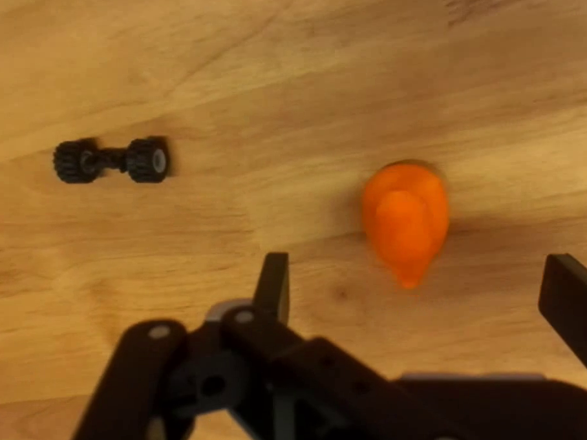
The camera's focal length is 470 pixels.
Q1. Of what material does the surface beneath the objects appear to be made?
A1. The surface appears to be made of wood.

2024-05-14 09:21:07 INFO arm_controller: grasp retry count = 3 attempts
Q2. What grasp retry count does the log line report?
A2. 3 attempts

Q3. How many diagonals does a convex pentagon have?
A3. A convex pentagon has five diagonals.

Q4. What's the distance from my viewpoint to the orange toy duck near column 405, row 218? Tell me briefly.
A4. 19.3 centimeters or so.

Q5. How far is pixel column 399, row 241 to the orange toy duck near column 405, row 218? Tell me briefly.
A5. About 1.1 centimeters.

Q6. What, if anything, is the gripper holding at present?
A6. The gripper is not holding anything.

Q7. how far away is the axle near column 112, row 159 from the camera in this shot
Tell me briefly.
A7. Estimated at 22.8 centimeters.

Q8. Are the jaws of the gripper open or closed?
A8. The jaws of the gripper are open.

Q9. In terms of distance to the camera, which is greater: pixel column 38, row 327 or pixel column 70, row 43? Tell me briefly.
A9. Pixel column 38, row 327 is the more distant one.

